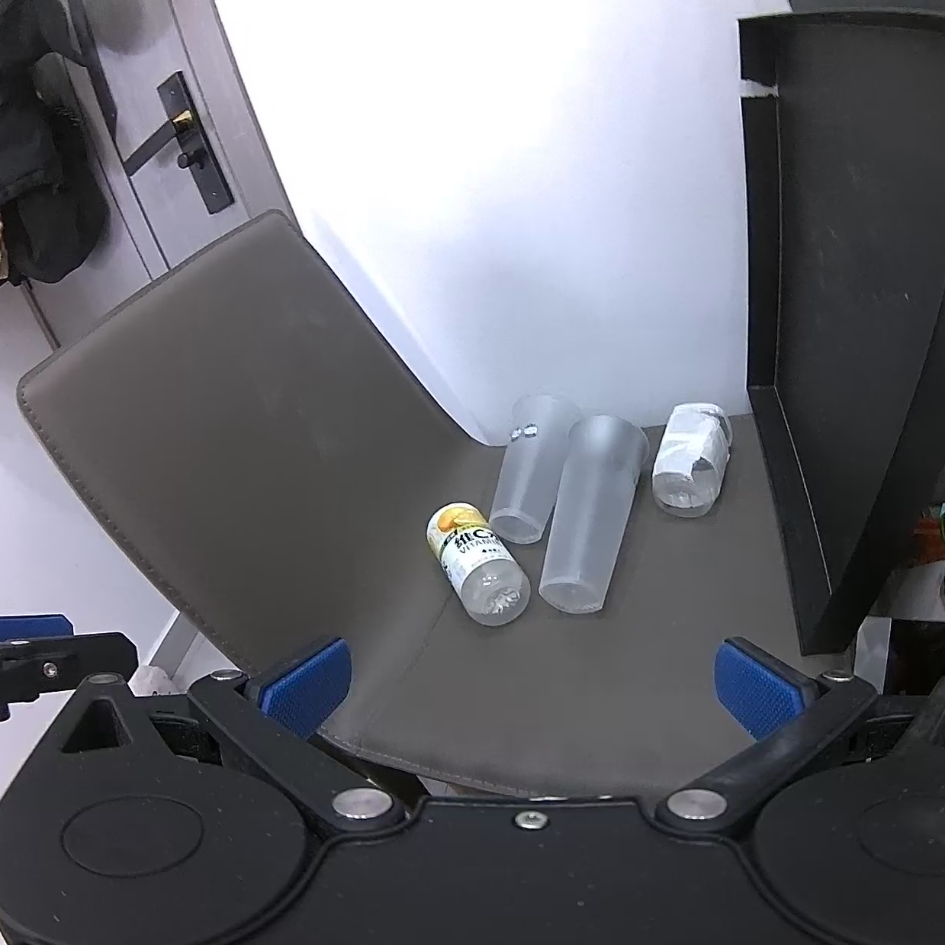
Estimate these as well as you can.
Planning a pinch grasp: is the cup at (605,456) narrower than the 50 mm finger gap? no
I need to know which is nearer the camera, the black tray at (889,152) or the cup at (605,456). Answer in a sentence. It's the black tray.
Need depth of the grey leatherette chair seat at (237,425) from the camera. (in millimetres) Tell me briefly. About 442 mm.
